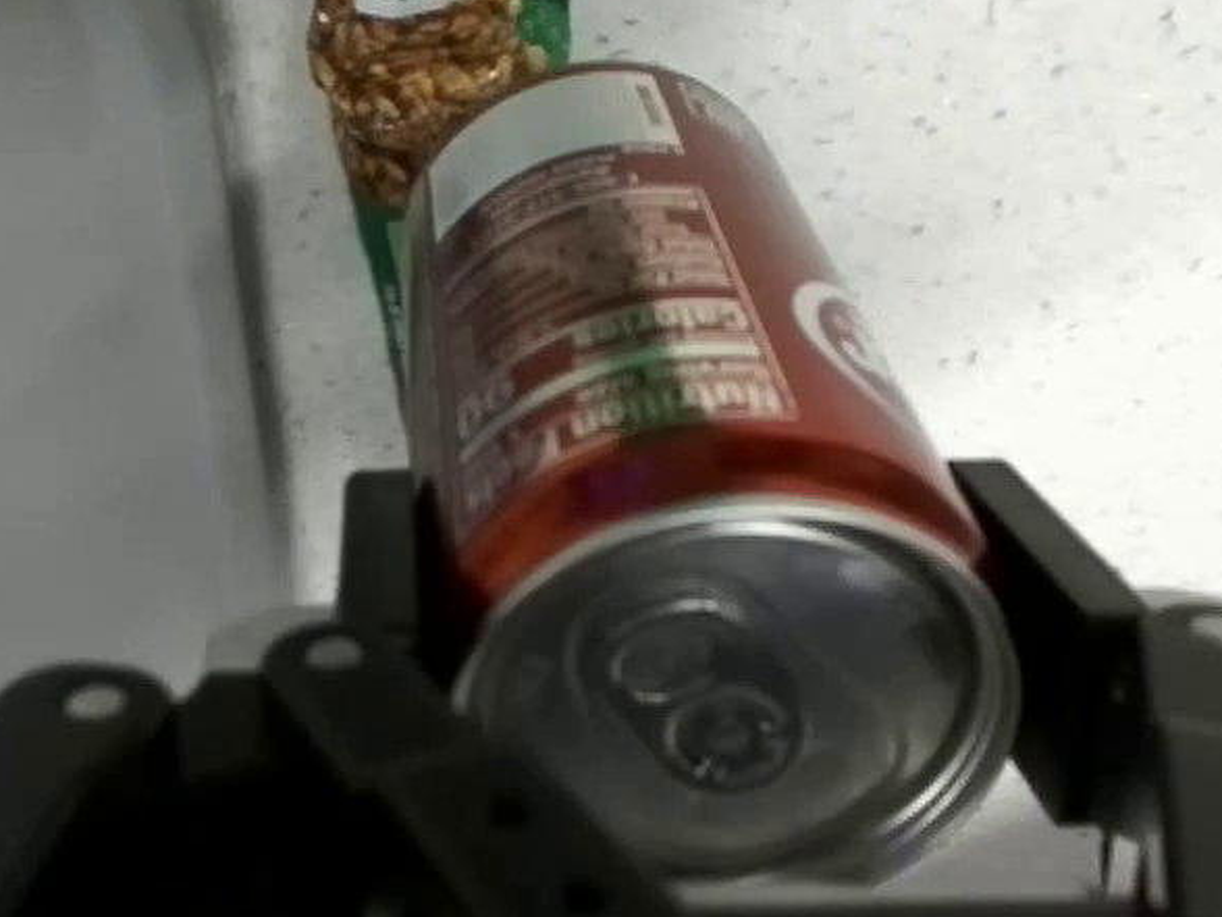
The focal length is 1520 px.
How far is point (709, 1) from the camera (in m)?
0.272
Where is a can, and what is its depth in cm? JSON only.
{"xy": [745, 662], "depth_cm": 14.3}
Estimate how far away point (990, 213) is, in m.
0.307
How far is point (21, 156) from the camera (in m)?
0.276
